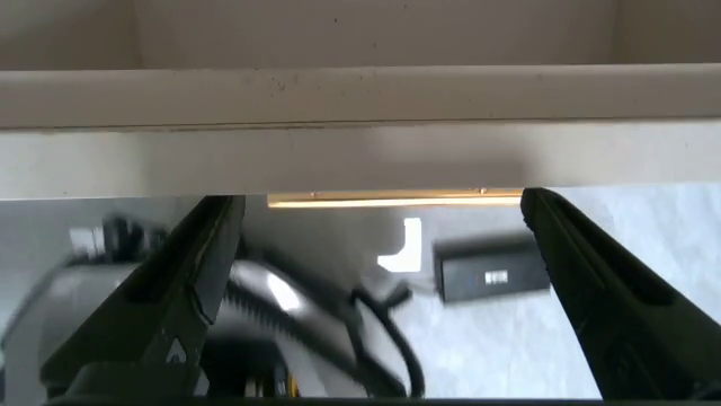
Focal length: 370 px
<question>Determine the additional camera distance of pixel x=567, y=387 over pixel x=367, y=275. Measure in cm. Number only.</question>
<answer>12.3</answer>
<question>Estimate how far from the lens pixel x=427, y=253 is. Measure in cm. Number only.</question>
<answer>67.0</answer>
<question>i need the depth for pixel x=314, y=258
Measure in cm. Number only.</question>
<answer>65.5</answer>
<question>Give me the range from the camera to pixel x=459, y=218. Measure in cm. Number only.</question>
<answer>66.1</answer>
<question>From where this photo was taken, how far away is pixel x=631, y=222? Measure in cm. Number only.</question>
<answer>68.8</answer>
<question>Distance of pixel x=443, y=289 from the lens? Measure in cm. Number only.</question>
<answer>68.7</answer>
